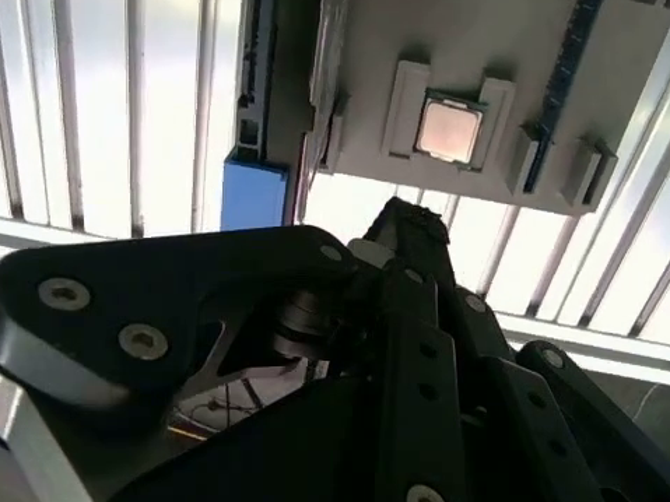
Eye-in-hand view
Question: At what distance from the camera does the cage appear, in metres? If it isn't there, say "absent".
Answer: absent

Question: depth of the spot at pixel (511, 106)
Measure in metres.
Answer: 0.309 meters

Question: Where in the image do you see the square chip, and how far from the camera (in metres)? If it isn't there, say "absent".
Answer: (448, 129), 0.312 meters

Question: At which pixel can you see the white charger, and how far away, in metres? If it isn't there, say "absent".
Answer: absent

